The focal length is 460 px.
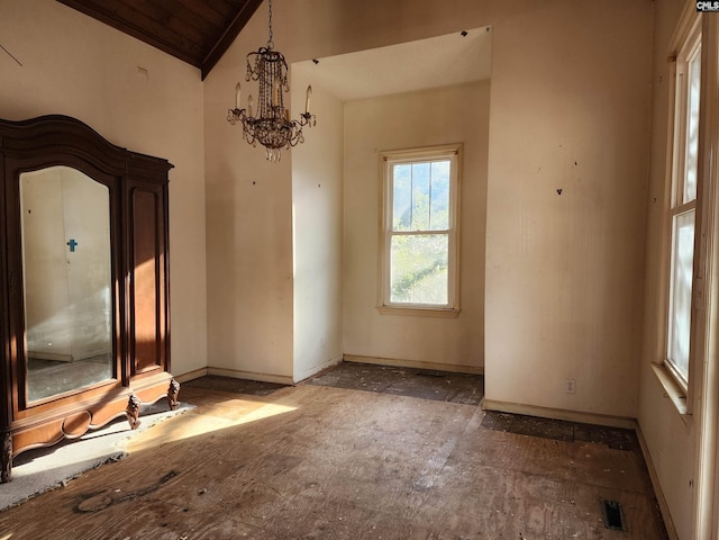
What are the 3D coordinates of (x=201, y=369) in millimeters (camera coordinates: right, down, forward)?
(-1719, 1083, 4973)

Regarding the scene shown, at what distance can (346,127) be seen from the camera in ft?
18.1

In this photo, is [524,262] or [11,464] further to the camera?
[524,262]

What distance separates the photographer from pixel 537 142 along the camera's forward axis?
11.8 ft

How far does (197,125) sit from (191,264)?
147 cm

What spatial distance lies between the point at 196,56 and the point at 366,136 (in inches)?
79.1

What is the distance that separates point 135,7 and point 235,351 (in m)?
3.33

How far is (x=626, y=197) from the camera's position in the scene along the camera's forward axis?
3.40 meters

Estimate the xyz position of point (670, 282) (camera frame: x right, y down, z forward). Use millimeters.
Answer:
(1860, 77, 2734)

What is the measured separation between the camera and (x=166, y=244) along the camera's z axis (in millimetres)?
3828

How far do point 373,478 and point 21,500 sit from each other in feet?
6.31

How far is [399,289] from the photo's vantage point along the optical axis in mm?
5410

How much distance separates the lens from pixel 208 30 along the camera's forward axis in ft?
14.9

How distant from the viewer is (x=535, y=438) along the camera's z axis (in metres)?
3.31

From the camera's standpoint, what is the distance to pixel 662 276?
279 cm

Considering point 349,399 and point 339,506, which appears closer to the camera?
point 339,506

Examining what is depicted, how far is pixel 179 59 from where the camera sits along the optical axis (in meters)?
4.55

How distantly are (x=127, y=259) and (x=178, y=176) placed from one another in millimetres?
1400

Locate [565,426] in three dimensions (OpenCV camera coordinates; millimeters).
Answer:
(1589, 1208, 3520)

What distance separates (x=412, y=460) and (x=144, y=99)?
3838 millimetres

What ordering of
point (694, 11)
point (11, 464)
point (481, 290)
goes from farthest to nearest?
1. point (481, 290)
2. point (11, 464)
3. point (694, 11)

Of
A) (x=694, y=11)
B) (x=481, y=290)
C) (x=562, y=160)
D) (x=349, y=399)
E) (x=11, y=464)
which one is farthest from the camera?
(x=481, y=290)

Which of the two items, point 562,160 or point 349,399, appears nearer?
point 562,160
